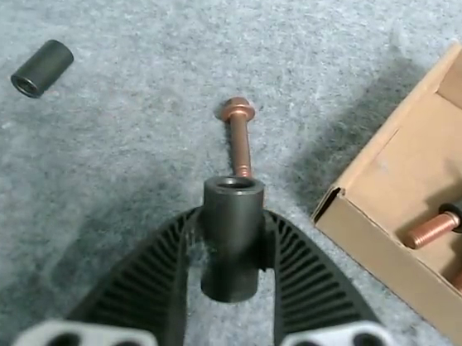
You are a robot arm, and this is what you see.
Please estimate the real-world length of the loose sleeve located at (41,68), taking its longest visible dimension. Measure in millimeters. Return JSON.
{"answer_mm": 37}
Estimate the distance from the camera to the cardboard box. Measure in millimeters. Return JSON.
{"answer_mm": 208}
